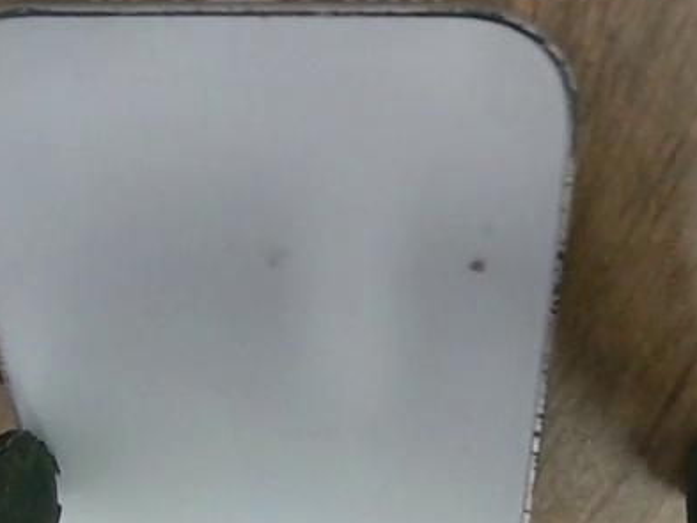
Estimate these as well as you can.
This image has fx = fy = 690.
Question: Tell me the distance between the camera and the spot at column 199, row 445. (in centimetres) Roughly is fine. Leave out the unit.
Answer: 10

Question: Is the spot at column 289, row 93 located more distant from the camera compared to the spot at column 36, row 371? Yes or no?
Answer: no

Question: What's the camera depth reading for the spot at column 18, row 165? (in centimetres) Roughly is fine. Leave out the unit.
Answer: 8

